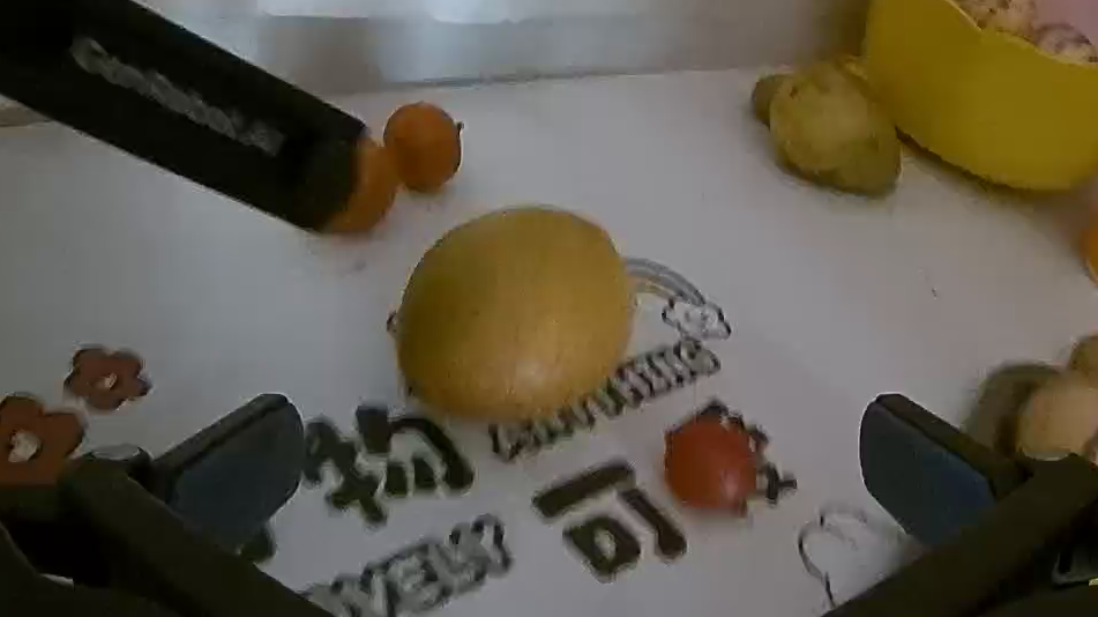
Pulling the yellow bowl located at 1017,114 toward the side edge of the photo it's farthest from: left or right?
left

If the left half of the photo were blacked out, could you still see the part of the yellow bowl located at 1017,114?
yes

